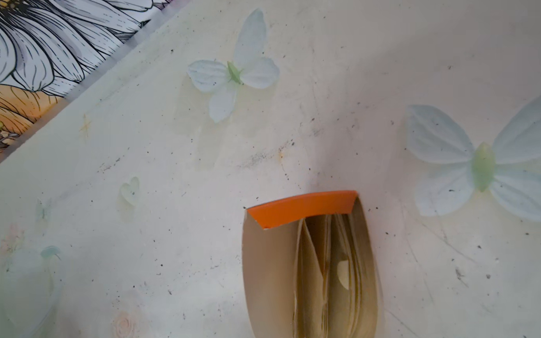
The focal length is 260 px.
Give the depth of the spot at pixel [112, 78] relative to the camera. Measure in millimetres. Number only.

395

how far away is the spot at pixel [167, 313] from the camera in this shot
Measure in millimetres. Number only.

283

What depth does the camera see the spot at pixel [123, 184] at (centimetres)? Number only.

35.1

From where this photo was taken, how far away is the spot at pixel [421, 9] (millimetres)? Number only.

225

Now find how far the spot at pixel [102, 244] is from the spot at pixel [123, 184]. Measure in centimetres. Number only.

8.1

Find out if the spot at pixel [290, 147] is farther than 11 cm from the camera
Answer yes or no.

yes

